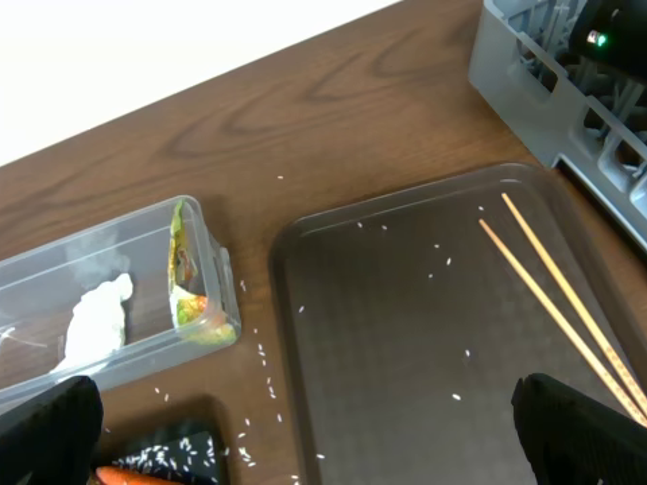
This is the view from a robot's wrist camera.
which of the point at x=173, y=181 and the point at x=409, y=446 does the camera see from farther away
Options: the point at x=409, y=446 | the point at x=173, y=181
the point at x=173, y=181
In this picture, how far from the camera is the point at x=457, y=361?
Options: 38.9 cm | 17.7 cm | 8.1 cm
38.9 cm
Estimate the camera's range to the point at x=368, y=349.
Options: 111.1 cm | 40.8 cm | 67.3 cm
40.8 cm
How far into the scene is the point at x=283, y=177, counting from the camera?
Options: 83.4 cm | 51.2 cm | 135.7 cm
51.2 cm
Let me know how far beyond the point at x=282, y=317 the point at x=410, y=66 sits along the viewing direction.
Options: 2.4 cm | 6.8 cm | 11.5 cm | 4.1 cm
11.5 cm
